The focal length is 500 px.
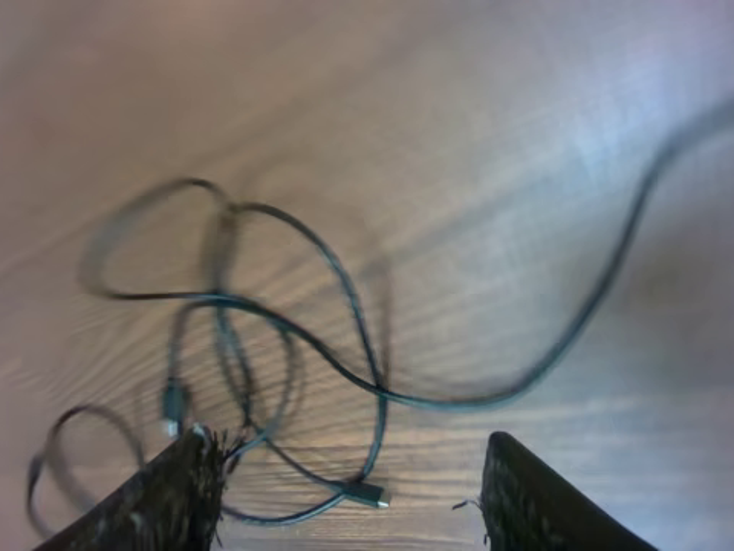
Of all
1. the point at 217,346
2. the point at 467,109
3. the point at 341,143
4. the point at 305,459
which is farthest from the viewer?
the point at 217,346

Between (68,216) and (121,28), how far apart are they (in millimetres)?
181

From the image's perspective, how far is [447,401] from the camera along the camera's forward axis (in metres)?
0.301

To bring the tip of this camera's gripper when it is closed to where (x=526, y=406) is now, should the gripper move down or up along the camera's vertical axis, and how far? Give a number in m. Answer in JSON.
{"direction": "down", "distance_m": 0.039}

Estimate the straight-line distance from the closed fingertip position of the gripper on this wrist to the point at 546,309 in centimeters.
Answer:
20.1

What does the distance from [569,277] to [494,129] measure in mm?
90

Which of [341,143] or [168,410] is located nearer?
[341,143]

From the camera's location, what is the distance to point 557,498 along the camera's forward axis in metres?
0.068

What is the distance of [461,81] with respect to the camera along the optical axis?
11.09 inches

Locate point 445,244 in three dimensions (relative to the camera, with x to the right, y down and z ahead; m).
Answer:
(0.046, -0.018, 0.293)

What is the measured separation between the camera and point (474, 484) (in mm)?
297

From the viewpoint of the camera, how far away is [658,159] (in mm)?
240

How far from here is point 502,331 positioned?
0.924 ft

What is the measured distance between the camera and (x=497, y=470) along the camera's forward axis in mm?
86

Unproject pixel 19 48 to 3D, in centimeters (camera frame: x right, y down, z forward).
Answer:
(-34.8, -22.7, 48.5)

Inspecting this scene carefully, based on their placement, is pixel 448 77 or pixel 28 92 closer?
pixel 448 77

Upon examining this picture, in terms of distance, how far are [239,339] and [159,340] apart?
0.091 meters

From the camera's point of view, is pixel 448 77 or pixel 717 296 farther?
pixel 448 77

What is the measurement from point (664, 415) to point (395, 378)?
0.147 m

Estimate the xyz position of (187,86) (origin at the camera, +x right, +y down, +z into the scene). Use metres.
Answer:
(-0.140, -0.147, 0.382)

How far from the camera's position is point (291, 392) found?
0.357m

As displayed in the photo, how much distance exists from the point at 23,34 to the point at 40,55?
0.038 metres

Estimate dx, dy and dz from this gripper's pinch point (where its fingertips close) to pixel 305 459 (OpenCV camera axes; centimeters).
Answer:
(-4.3, 9.8, 26.1)

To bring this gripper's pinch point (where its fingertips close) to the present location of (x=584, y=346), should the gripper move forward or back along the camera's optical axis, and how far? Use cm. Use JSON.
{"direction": "forward", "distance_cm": 16.7}

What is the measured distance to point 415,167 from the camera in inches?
11.75

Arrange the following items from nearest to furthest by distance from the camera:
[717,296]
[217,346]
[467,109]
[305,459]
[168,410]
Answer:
[717,296] < [467,109] < [305,459] < [217,346] < [168,410]

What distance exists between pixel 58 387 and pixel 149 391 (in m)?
0.142
